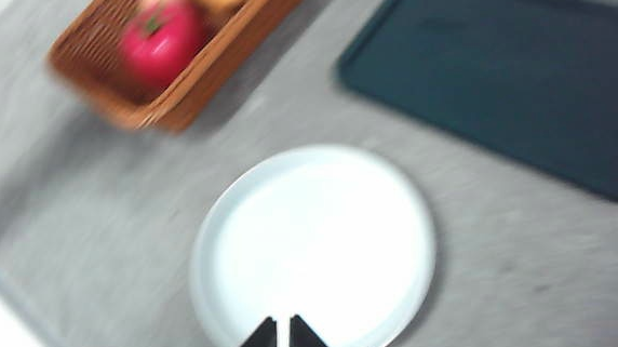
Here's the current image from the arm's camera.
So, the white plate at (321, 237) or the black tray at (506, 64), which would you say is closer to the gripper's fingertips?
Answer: white plate
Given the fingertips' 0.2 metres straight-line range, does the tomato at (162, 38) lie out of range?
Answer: yes
